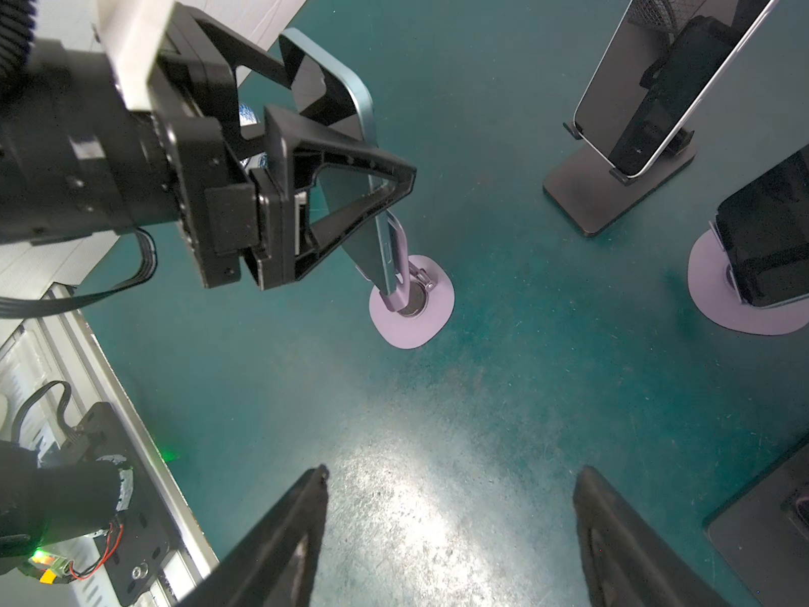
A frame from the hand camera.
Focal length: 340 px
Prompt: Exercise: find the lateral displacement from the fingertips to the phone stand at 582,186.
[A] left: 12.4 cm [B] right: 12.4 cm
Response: B

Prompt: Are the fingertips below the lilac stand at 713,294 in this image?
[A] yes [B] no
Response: A

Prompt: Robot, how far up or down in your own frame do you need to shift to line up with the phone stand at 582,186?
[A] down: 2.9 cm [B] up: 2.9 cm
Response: B

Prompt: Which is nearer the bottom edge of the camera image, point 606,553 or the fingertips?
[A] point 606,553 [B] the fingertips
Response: A

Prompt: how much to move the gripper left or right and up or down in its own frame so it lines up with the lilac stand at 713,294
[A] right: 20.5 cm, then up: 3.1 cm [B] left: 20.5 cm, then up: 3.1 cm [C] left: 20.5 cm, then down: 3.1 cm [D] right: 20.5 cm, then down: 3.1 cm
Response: D

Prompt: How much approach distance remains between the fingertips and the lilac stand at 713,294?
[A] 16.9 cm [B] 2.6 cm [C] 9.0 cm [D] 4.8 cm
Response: A

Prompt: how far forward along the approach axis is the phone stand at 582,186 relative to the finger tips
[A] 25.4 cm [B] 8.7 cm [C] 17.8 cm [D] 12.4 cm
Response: A

